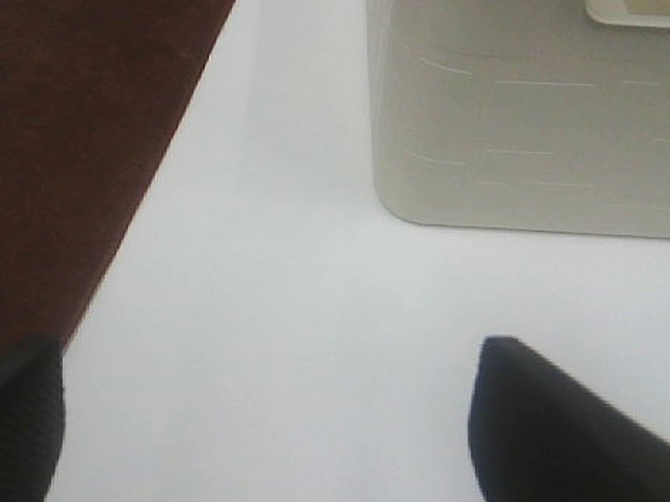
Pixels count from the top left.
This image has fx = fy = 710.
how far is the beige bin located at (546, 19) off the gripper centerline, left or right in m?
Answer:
0.121 right
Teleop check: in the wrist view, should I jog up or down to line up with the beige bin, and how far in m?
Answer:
0.037 up
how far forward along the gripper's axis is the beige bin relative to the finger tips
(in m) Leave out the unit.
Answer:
0.205
